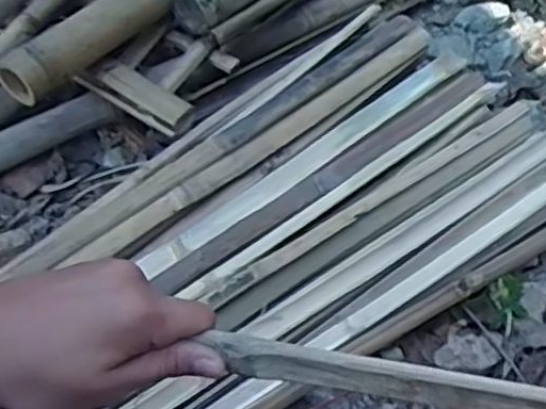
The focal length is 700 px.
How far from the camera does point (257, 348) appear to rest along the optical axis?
13.99 inches

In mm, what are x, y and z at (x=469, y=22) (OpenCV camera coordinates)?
(332, -307, 1172)

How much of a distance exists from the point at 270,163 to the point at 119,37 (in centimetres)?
30.9

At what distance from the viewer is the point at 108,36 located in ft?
3.362

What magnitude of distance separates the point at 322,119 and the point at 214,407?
1.334 feet

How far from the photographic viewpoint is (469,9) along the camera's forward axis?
118.6 cm

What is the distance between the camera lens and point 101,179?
1.053 meters

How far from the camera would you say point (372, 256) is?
836 mm

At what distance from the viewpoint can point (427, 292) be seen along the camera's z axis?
2.698 ft

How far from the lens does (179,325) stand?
35.7 centimetres

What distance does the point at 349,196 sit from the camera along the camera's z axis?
0.868m

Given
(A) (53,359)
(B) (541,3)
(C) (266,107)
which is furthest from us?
(B) (541,3)

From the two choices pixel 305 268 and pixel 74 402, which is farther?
pixel 305 268

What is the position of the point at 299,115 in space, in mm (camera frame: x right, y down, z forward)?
(35, -120, 950)

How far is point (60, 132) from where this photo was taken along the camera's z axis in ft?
3.503

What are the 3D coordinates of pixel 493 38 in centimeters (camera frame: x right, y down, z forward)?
(36.8, -27.7, 115.9)

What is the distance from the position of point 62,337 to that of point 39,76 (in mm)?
688

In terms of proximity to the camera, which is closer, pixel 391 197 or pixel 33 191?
pixel 391 197

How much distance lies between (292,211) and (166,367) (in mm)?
524

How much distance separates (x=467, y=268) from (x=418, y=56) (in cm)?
34.9

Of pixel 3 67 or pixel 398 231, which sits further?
pixel 3 67

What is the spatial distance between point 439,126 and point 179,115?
1.162 feet

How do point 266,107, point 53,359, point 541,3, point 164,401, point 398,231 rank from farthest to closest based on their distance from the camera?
point 541,3, point 266,107, point 398,231, point 164,401, point 53,359
